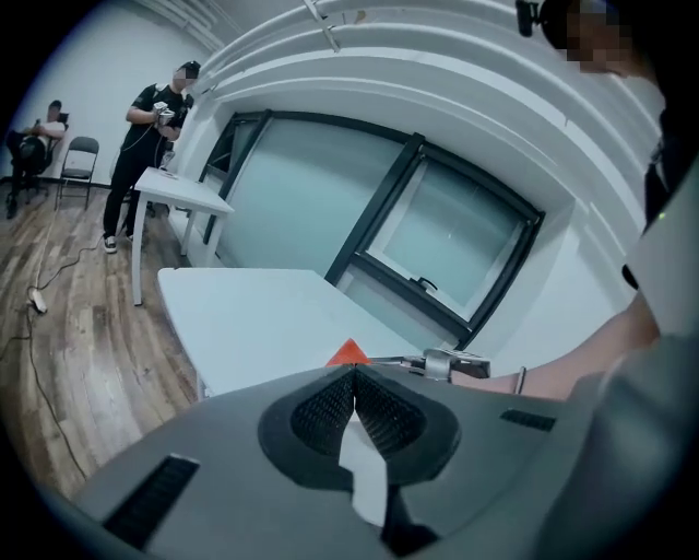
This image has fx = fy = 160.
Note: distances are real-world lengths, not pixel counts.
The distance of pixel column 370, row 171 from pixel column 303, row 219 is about 59.3 cm.
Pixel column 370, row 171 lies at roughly 97.7 cm from the camera.
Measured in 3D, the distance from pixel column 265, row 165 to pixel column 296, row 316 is 162.7 cm.
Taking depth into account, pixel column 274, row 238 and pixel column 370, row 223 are 82.7 cm apart.
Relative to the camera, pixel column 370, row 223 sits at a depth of 92.3 cm.
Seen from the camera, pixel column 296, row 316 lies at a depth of 38.8 cm.
